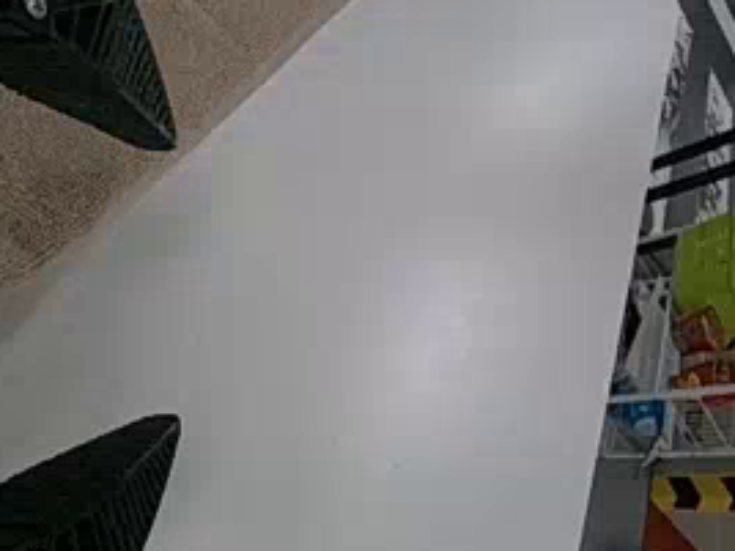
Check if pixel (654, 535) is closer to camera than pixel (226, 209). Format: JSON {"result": false}
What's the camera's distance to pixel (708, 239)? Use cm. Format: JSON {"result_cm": 174.6}
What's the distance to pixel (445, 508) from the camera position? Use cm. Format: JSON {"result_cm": 33.3}
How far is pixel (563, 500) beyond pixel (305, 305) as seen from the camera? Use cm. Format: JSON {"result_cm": 10.4}
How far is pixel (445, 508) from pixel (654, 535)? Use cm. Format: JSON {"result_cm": 216.1}
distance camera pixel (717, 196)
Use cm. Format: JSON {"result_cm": 353.6}
